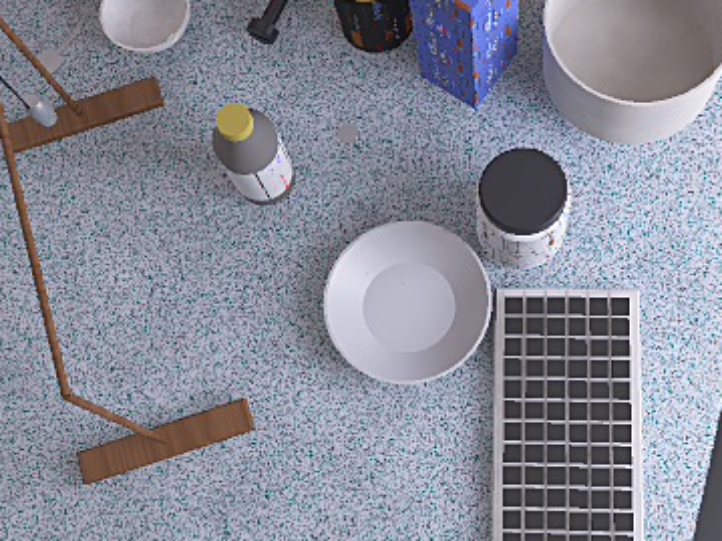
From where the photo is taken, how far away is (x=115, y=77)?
45.23 inches

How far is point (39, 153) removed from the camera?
1.135 meters

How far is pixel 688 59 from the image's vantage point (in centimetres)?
108.0

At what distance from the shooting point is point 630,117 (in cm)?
100.4

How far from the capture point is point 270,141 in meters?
0.998

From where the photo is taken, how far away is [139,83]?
113.0 centimetres

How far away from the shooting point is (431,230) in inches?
41.08

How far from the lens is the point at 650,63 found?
3.553 ft
